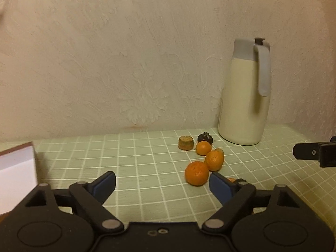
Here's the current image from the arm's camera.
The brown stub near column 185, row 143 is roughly 36 mm across.
